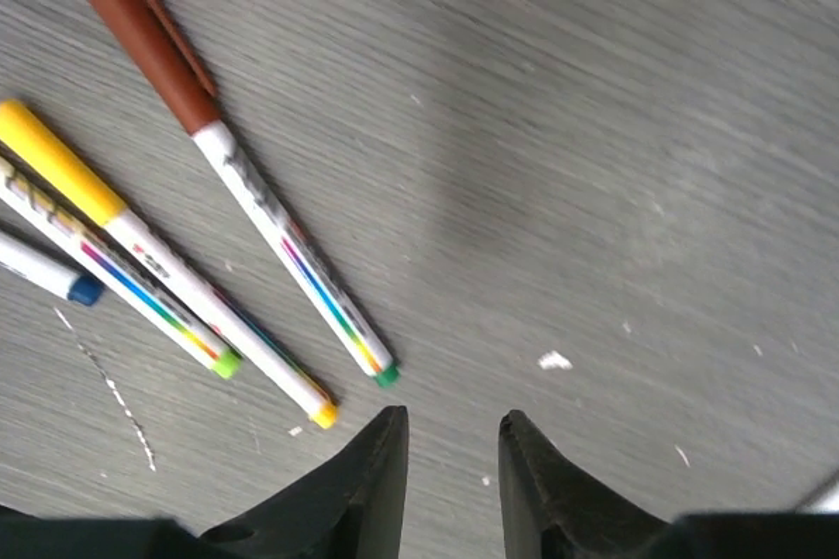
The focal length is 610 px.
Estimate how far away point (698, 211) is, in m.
0.181
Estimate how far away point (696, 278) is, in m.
0.192
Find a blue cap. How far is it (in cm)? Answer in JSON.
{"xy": [85, 292], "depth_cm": 20.8}
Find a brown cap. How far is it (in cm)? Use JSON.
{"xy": [172, 66], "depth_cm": 16.5}
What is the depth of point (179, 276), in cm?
20.0
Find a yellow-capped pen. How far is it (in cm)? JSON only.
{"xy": [14, 123], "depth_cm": 17.7}
